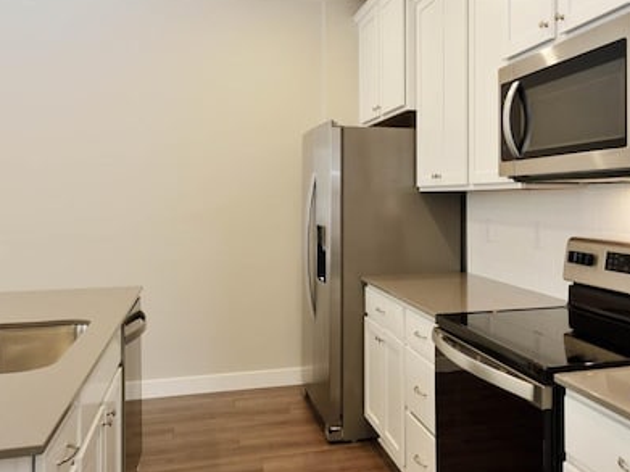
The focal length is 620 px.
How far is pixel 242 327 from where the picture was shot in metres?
4.36

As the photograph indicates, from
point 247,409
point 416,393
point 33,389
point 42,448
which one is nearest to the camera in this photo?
point 42,448

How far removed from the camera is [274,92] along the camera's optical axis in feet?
14.1

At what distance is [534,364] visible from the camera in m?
1.52

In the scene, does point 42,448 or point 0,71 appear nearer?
point 42,448

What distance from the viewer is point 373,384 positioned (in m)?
3.15

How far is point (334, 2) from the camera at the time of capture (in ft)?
14.0

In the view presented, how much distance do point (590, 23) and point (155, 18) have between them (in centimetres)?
318

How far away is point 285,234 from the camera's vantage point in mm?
4359

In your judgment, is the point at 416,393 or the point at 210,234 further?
the point at 210,234

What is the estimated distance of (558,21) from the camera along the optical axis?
1.81 meters

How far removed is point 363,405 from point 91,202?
7.15 ft

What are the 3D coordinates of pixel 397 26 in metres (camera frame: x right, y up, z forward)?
(0.46, 1.17, 3.37)

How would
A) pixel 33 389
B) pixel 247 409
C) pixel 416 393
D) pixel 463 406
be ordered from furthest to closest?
pixel 247 409 > pixel 416 393 > pixel 463 406 > pixel 33 389

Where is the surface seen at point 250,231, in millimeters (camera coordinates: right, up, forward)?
(-431, 37, 4318)

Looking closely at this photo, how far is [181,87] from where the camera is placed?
4188 millimetres

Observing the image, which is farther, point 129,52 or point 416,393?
point 129,52

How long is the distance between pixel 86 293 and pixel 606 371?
2316 millimetres

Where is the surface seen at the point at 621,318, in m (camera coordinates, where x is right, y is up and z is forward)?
(0.99, -0.27, 1.91)

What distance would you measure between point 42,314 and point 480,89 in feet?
6.40

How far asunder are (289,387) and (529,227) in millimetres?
2308

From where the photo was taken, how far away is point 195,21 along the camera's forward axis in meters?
4.17

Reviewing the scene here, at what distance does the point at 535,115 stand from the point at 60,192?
125 inches
